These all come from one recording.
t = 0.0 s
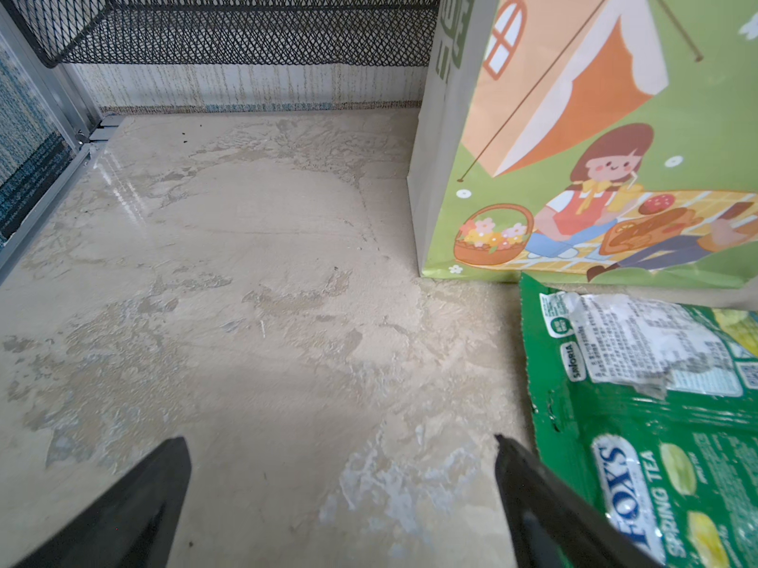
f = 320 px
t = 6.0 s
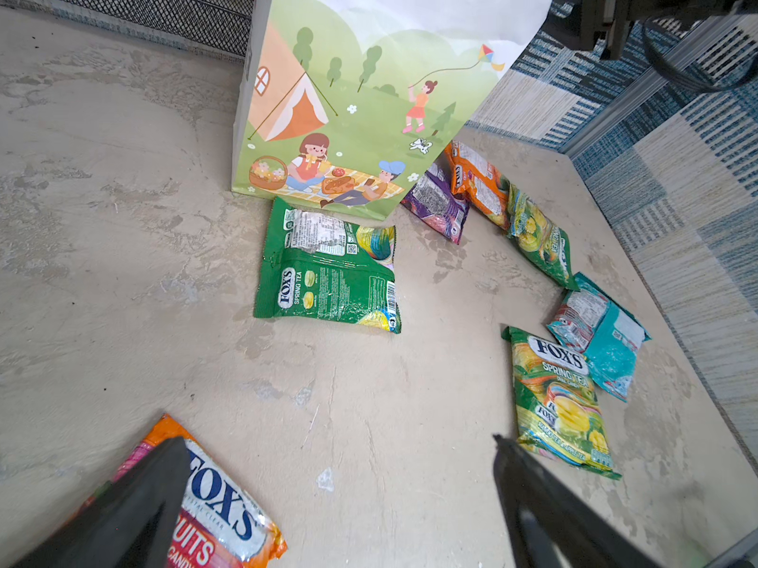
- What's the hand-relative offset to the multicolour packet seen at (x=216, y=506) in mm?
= left 84; down 149; forward 71
